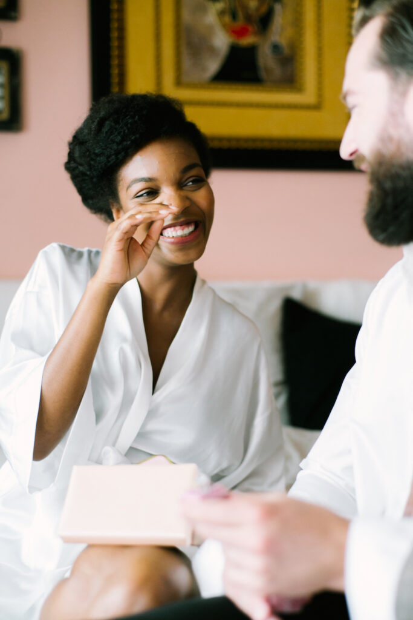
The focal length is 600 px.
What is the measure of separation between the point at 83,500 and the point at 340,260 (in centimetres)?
197

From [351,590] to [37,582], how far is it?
2.31 feet

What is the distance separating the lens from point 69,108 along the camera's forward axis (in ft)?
7.38

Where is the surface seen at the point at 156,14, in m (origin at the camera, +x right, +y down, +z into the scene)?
(-0.19, -1.13, 2.28)

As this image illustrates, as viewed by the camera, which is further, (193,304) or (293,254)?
(293,254)

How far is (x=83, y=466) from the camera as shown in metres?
0.90

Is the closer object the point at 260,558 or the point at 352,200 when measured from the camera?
the point at 260,558

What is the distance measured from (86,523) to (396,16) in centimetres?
89

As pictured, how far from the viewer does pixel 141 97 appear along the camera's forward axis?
4.76ft

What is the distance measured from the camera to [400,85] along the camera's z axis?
91cm

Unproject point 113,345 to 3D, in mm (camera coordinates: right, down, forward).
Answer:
(-211, 80, 1349)

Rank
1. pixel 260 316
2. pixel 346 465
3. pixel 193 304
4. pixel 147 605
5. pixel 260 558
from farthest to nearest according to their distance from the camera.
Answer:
1. pixel 260 316
2. pixel 193 304
3. pixel 346 465
4. pixel 147 605
5. pixel 260 558

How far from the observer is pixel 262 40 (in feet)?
7.88

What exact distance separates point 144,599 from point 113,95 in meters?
1.16

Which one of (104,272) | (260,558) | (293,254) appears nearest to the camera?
(260,558)

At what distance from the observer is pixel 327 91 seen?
8.15 feet

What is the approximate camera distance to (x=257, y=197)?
2.46 metres

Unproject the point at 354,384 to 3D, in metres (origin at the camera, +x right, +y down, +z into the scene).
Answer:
(0.27, 0.14, 1.10)

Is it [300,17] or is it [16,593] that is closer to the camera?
[16,593]

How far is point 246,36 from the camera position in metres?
2.38

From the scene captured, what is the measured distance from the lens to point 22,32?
2180mm

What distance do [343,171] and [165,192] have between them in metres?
1.41

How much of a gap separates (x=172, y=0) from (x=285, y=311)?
127 centimetres
